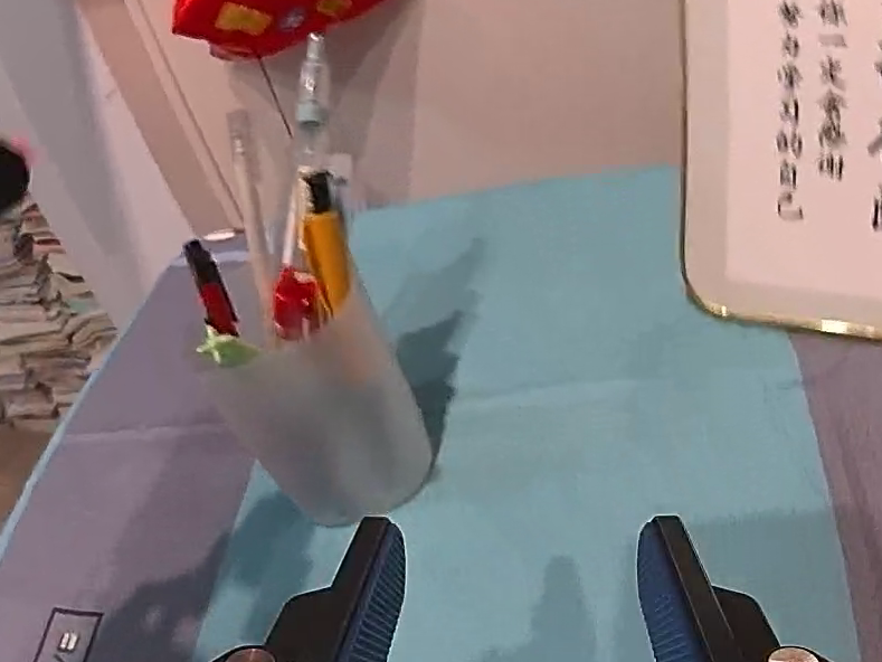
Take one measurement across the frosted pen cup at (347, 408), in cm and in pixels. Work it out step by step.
True size ≈ 6.5 cm
Endpoints: (253, 455), (406, 380)
Size in pixels = √((406 − 253)² + (455 − 380)²) = 170 px
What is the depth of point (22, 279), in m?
0.925
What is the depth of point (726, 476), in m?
0.249
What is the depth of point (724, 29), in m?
0.261
